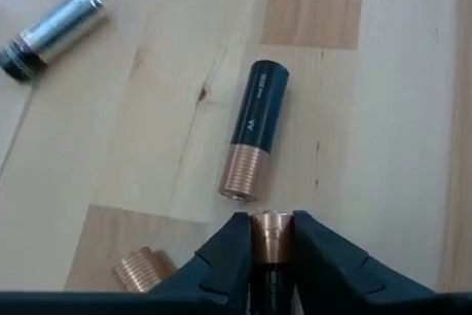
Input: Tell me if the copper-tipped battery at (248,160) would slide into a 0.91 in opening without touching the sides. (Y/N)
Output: Y
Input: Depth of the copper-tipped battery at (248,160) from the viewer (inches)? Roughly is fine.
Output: around 4 in
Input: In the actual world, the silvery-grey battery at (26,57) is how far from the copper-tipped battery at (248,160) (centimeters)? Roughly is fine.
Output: around 10 cm
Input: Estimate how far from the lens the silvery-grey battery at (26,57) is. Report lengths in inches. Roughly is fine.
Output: around 5 in
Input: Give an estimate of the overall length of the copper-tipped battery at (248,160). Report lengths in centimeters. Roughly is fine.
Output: around 4 cm
